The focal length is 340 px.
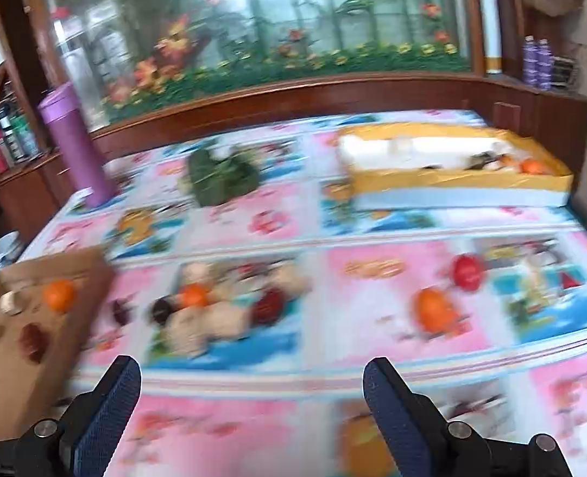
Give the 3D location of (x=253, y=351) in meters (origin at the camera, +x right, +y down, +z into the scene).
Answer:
(-0.028, 0.083, 0.233)

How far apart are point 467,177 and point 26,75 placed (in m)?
1.826

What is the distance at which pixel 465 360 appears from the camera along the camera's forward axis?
0.200 metres

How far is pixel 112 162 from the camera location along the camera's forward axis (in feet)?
2.130

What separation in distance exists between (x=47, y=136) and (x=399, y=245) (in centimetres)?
173.4

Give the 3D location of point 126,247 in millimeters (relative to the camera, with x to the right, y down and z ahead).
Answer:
(-205, 9, 375)

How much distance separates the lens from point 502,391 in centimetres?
17.4

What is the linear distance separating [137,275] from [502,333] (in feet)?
1.143

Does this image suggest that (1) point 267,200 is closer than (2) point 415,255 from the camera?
No

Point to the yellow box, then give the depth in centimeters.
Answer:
(462, 179), 32.0 centimeters

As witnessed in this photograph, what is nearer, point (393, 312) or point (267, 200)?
point (393, 312)

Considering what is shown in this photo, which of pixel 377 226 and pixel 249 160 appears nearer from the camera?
pixel 377 226

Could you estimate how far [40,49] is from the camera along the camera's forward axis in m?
1.005

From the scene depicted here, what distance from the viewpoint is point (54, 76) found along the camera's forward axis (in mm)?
1089

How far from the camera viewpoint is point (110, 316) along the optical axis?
0.275 meters

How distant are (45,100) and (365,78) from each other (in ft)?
3.622

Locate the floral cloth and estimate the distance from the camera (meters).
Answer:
[234, 438], 0.178 meters

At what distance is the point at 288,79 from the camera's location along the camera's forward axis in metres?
1.244

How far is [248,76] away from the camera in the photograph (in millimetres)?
1255
